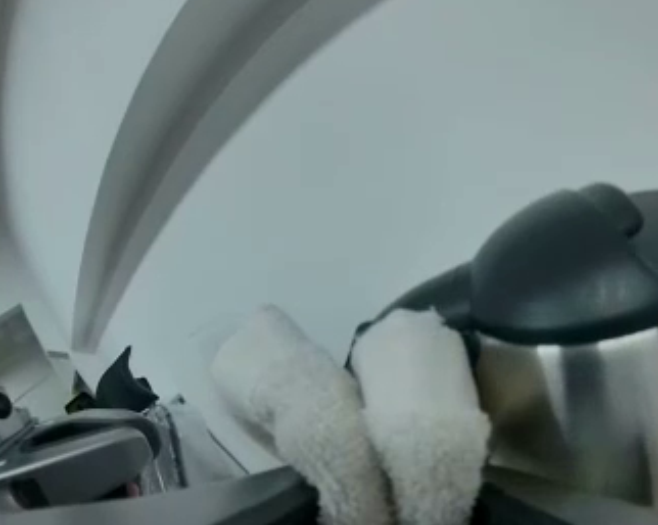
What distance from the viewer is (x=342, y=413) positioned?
69 mm

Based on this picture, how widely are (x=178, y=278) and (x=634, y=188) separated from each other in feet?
3.994

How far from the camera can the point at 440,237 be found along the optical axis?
0.506 metres

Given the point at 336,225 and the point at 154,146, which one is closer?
the point at 336,225

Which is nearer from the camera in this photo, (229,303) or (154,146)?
(154,146)

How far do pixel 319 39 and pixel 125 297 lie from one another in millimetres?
1490

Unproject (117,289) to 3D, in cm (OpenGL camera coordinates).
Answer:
(-108.0, -11.0, -148.1)

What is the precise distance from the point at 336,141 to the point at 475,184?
25.3cm

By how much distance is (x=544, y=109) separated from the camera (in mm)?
342

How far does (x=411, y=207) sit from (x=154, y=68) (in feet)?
1.804

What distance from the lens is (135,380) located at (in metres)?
0.807

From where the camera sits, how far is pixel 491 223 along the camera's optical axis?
1.467ft

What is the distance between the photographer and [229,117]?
2.148ft

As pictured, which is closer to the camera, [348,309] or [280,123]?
[280,123]

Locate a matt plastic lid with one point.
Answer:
(603, 264)

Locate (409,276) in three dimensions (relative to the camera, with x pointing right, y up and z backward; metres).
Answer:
(0.152, -0.026, -0.572)

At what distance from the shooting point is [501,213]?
43.2 centimetres

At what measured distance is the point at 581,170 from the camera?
0.342 meters
